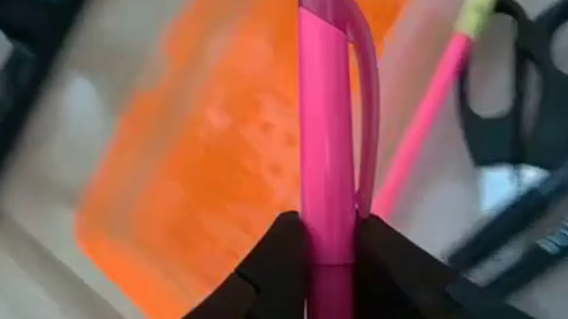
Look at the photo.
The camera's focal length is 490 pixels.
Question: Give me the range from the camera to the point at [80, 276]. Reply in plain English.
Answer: The point at [80, 276] sits 35.8cm from the camera.

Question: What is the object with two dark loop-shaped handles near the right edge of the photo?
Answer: It appears to be a pair of scissors.

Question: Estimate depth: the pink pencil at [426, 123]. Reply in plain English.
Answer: The depth of the pink pencil at [426, 123] is 21.6cm.

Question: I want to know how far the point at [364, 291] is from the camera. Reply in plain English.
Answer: Looking through the camera, the point at [364, 291] is about 8.7cm away.

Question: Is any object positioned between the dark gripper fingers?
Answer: Yes, there is.

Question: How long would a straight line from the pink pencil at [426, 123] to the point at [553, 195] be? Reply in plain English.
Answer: The vector from the pink pencil at [426, 123] to the point at [553, 195] has a length of 6.2cm.

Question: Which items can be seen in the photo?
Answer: A pink pen with a clip, a thin pink stick with a yellow-green end, dark-handled scissors, a translucent orange item, dark pen-like objects and black gripper fingers.

